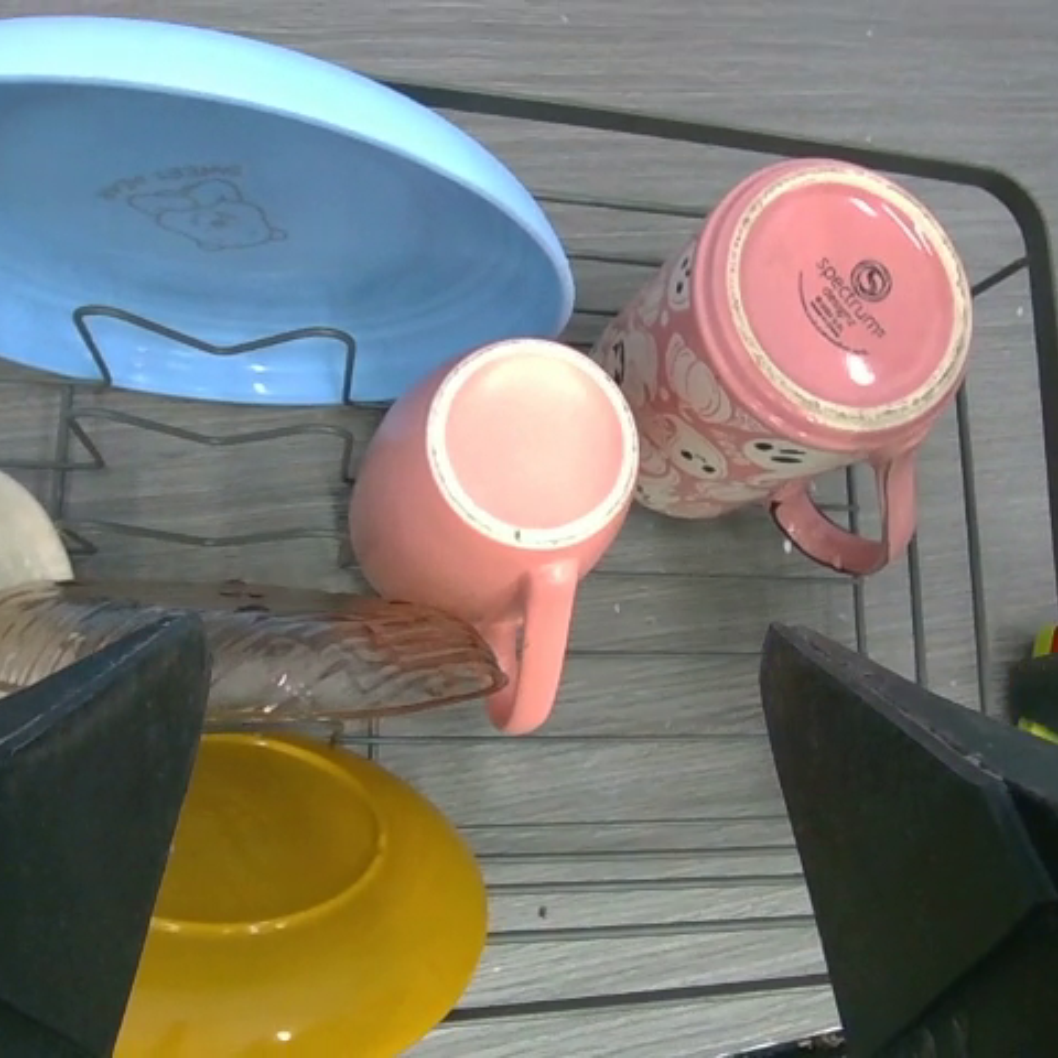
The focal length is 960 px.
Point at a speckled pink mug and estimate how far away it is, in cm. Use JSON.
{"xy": [796, 329], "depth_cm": 26.2}
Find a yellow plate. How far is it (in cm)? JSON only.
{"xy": [300, 904], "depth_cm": 22.9}
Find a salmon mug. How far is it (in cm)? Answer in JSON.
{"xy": [501, 474], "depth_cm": 24.8}
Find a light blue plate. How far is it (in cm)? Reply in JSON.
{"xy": [159, 210], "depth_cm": 26.2}
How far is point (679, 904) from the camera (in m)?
0.362
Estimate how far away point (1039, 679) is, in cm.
20.4
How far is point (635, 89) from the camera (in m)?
0.425
